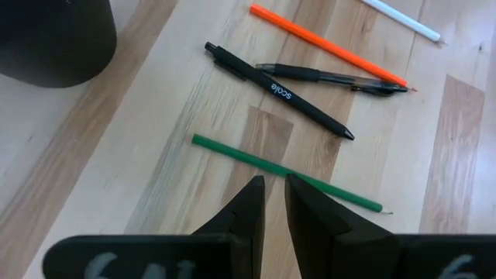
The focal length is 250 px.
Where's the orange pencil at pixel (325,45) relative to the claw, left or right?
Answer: Right, that's it.
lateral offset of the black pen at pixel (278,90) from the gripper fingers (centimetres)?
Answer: Something like 1.3 centimetres right.
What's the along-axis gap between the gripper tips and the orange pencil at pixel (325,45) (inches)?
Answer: 5.9 inches forward.
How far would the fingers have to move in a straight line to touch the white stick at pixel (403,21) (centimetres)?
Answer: Roughly 24.9 centimetres.
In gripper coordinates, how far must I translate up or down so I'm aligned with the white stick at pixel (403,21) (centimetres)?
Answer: The gripper should go 8.4 centimetres up.
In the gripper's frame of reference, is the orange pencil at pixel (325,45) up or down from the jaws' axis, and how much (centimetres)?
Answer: Shift 6.0 centimetres up.
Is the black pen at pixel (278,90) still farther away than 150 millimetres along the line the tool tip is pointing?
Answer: No.
